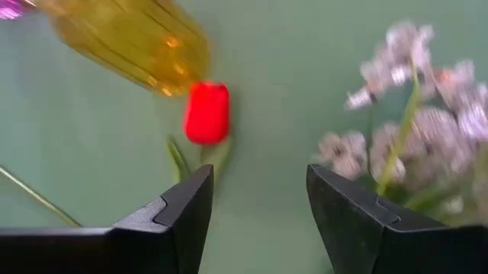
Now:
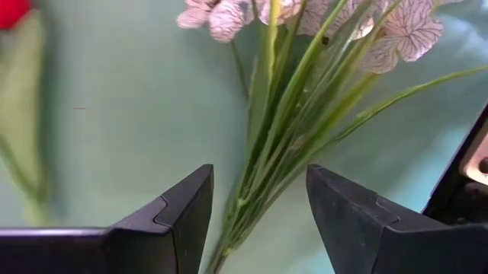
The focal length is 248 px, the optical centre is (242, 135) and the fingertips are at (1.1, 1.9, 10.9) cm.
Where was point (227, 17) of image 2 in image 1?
[348, 167]
